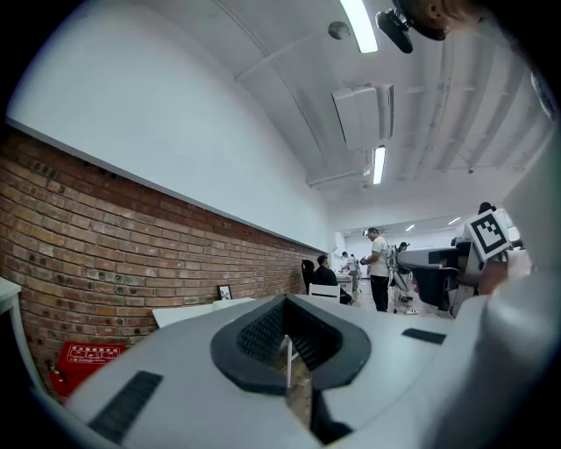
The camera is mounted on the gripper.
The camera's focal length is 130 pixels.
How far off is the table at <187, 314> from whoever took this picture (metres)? It's about 0.58 m away.
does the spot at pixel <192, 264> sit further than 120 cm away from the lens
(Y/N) N
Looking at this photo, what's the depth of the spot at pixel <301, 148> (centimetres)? Looks like 229 cm.
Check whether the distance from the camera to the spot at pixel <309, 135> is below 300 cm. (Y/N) Y
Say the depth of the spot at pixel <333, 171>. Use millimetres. About 2957 mm.
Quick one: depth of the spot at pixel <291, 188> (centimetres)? The spot at pixel <291, 188> sits about 200 cm away.
